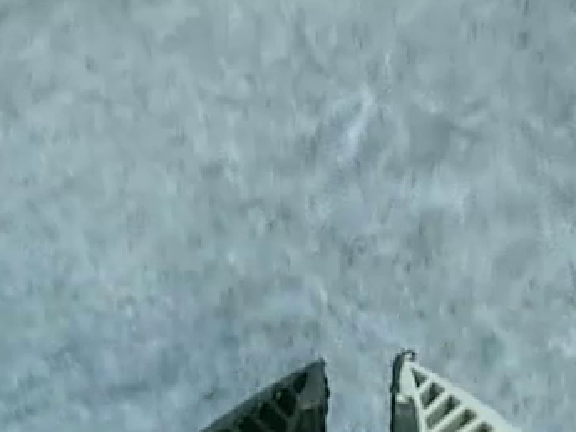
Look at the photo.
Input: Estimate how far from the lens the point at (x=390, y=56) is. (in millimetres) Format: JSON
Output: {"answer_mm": 166}
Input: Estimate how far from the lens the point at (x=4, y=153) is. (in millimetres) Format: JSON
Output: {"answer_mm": 175}
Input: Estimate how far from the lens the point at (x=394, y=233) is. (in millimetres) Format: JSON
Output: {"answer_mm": 153}
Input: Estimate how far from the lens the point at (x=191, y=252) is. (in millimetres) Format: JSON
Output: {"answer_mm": 160}
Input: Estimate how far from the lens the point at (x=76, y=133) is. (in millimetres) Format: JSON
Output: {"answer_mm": 173}
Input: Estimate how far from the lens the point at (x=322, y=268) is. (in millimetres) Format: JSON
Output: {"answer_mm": 154}
